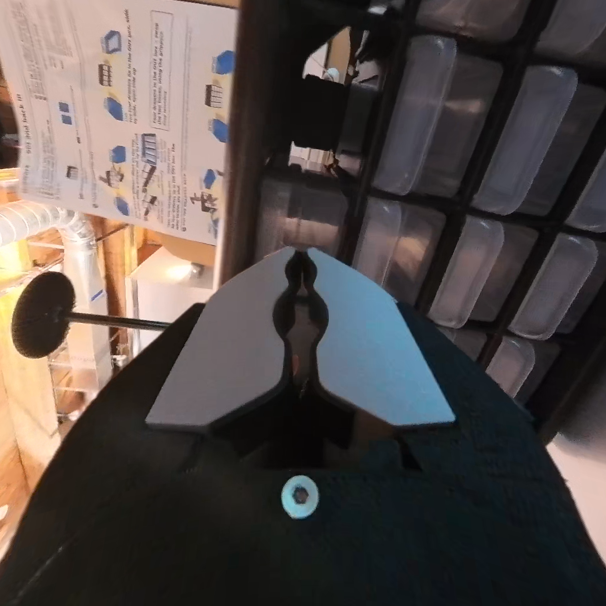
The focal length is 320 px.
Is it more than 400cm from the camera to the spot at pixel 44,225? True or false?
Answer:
false
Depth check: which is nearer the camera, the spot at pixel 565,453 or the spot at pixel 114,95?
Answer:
The spot at pixel 565,453 is closer.
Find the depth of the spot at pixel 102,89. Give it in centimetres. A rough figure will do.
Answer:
It's about 40cm away.
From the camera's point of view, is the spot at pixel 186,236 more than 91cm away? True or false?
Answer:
false
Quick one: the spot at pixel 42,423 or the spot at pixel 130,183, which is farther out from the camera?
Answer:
The spot at pixel 42,423 is further.
